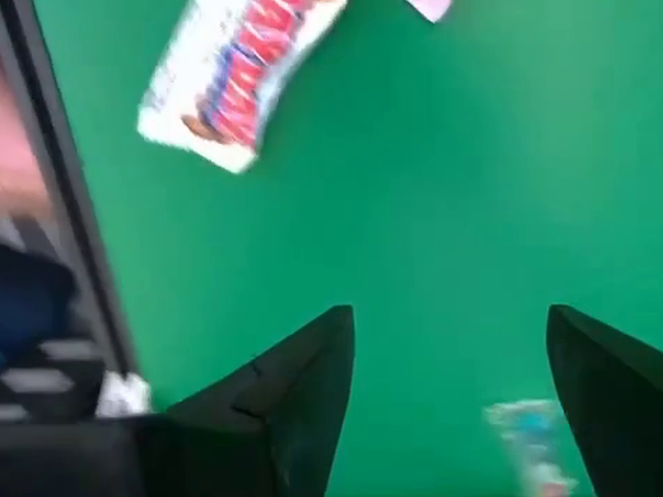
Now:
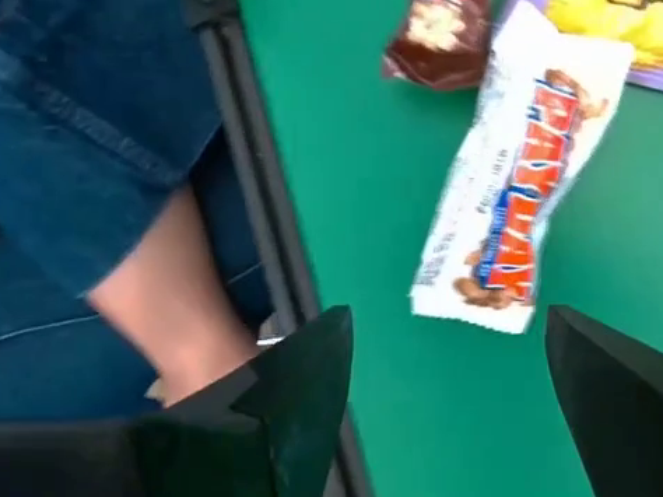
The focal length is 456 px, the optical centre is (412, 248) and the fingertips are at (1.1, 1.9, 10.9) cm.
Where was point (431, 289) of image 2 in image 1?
[158, 114]
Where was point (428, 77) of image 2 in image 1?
out of view
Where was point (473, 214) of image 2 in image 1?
[200, 60]
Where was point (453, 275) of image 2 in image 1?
[181, 110]
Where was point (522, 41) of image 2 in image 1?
out of view
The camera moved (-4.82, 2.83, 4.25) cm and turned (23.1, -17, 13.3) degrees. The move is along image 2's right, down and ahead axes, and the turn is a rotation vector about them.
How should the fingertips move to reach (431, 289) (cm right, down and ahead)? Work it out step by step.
Same point in image 1: (158, 114)
Lens distortion: small
With the camera's turn undone = (158, 114) rotated by (-23.1, 17, -13.3) degrees = (316, 345)
Disparity in x = 316 − 431 = -115 px
Pixels from centre = 316 − 412 = -96 px
Depth = (focal length × move right − pixels from centre × move ahead) / disparity = (456 × (-4.82) − (-96) × 4.25) / (-115) = (-2197.92 − (-408)) / (-115) = -1789.92 / (-115) = 15.6 cm
Right of the camera = (x − centre x) × depth / focal length = (431 − 412) × 15.6 / 456 = 0.6 cm
Down from the camera = (y − centre y) × depth / focal length = (289 − 248) × 15.6 / 456 = 1.4 cm
From the fingertips = (right, down, depth) − fingertips = (0.6, 1.4, 15.6) − (1.1, 1.9, 10.9) = (-0.5, -0.5, 4.7) cm
Would the fingertips close on that exact spot? no
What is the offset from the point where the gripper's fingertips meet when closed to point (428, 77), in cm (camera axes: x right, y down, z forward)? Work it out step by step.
Same point in image 1: out of view, so can't triangulate
Estimated depth ≈ 14.9 cm
Right of the camera = (x − centre x) × depth / focal length = (428 − 412) × 14.9 / 456 = 0.5 cm
Down from the camera = (y − centre y) × depth / focal length = (77 − 248) × 14.9 / 456 = -5.6 cm
From the fingertips = (right, down, depth) − fingertips = (0.5, -5.6, 14.9) − (1.1, 1.9, 10.9) = (-0.6, -7.5, 4.0) cm
Would the fingertips close on that exact spot? no
